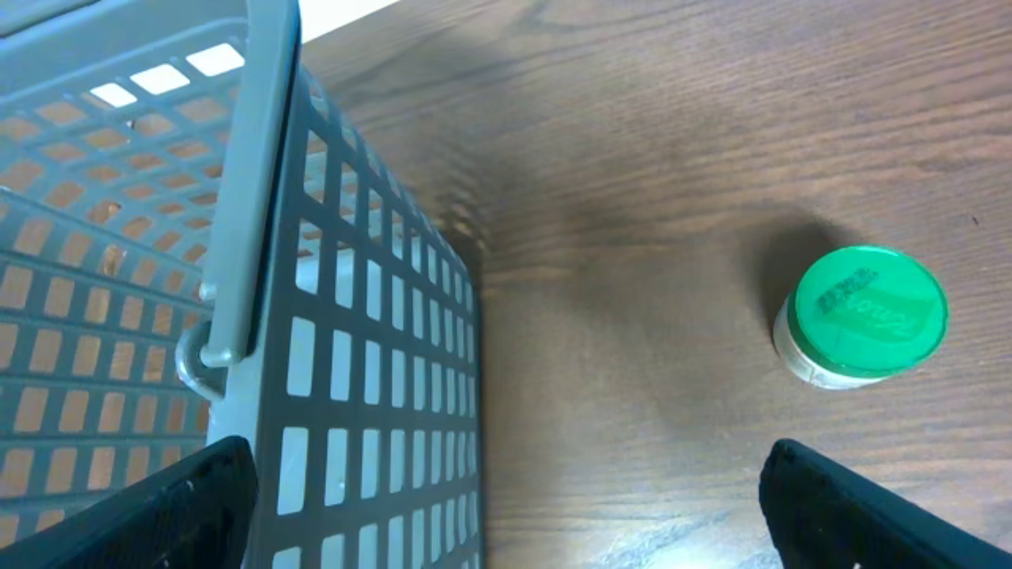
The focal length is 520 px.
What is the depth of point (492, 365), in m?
0.40
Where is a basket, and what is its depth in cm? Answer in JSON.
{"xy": [230, 261], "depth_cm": 13.0}
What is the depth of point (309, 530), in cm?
16.2
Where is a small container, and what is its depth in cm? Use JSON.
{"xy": [862, 318], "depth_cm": 24.9}
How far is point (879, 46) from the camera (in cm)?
36.8
